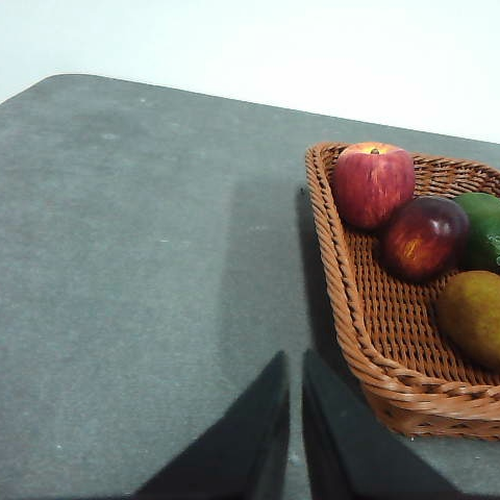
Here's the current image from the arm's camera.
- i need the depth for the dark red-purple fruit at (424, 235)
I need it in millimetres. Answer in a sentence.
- Seen from the camera, the dark red-purple fruit at (424, 235) lies at a depth of 328 mm.
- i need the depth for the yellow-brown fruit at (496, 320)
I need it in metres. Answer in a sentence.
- The z-distance from the camera to the yellow-brown fruit at (496, 320) is 0.267 m.
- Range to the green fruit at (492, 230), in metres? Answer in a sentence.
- In this image, the depth of the green fruit at (492, 230) is roughly 0.353 m.
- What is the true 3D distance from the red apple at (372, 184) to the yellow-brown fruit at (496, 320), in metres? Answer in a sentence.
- The 3D distance between the red apple at (372, 184) and the yellow-brown fruit at (496, 320) comes to 0.145 m.
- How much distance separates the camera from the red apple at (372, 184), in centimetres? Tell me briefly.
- The depth of the red apple at (372, 184) is 36.7 cm.
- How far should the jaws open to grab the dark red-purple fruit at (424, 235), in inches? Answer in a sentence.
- Width-wise, the dark red-purple fruit at (424, 235) comes in at 2.7 in.
